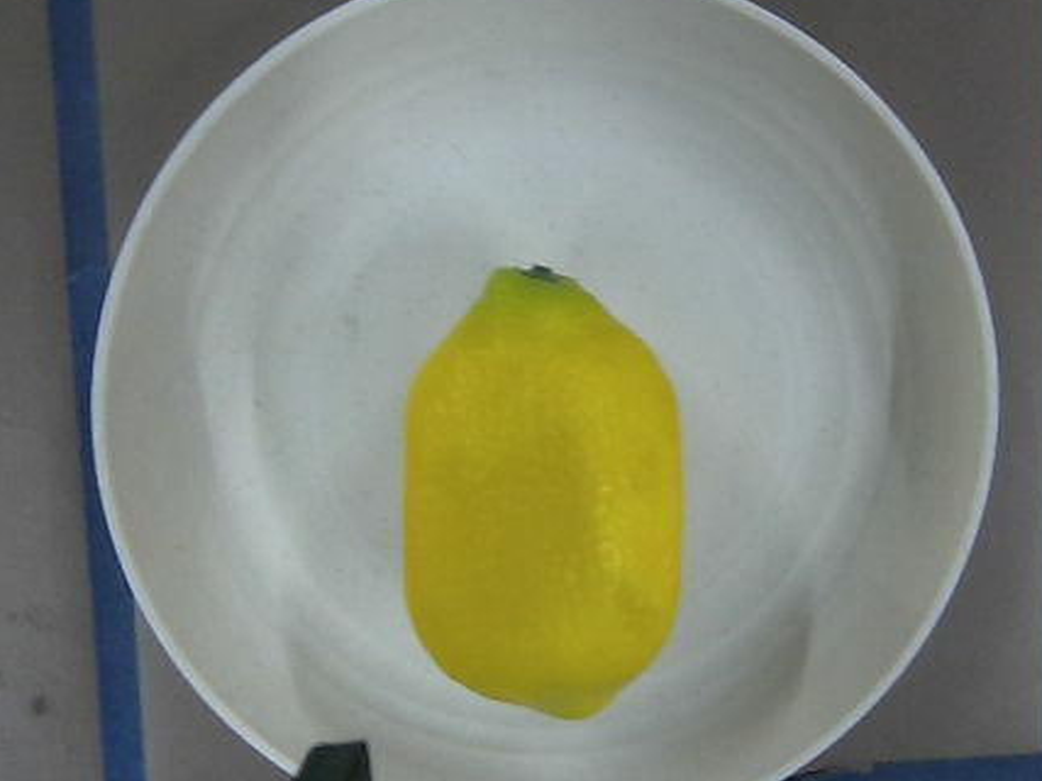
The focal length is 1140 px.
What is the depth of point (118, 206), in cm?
26.3
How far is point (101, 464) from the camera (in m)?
0.240
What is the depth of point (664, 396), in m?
0.226
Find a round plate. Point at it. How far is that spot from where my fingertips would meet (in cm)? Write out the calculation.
Where the fingertips would meet: pixel (710, 762), depth ~ 16.0 cm
Round plate: pixel (816, 211), depth ~ 26.6 cm
Forward = object depth - fingertip depth = 26.6 - 16.0 = 10.6 cm
Right of the fingertips ~ 3.2 cm
Down from the fingertips ~ -9.1 cm
Distance = sqrt(forward**2 + right**2 + down**2) = sqrt(10.6**2 + 3.2**2 + (-9.1)**2) = 14.3 cm
